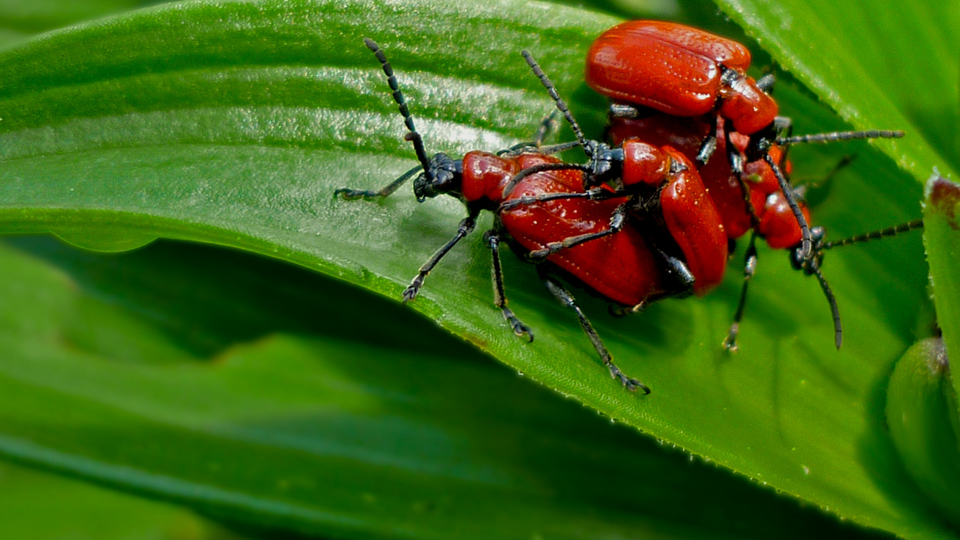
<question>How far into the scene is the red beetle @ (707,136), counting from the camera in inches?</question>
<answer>About 1.5 inches from the camera.</answer>
